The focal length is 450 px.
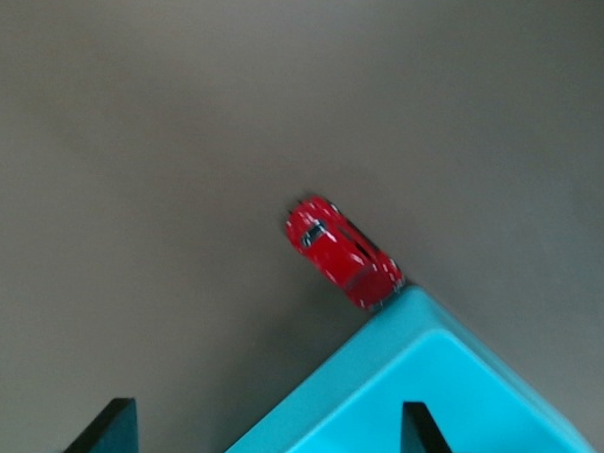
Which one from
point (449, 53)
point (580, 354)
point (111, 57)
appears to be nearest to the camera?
point (449, 53)

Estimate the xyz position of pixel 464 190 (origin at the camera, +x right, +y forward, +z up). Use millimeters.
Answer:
(115, 319, 25)

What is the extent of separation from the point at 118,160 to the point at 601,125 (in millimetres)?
338

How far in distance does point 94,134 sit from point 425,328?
0.270 metres

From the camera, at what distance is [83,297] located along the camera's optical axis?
1.201ft

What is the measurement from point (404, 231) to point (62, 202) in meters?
0.261

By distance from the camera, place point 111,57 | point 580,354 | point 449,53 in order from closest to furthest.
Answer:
point 449,53
point 111,57
point 580,354

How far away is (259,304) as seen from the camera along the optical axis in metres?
0.355

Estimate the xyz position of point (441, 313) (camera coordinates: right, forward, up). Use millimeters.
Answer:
(98, 315, -61)

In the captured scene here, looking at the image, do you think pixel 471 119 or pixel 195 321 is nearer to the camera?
pixel 471 119

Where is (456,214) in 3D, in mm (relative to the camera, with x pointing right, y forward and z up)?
(110, 324, 9)

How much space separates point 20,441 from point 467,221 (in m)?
0.438

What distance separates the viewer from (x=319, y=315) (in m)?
0.353

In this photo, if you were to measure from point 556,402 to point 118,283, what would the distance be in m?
0.365

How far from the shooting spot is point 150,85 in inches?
12.69

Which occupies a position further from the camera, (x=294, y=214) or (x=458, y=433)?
(x=458, y=433)

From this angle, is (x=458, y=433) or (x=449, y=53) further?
(x=458, y=433)

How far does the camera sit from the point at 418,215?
32.6 cm

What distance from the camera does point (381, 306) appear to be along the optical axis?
0.347m

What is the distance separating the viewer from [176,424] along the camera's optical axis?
15.27 inches

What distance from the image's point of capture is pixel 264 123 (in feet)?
1.054

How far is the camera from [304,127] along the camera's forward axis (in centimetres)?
32.0

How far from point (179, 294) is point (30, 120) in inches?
6.66
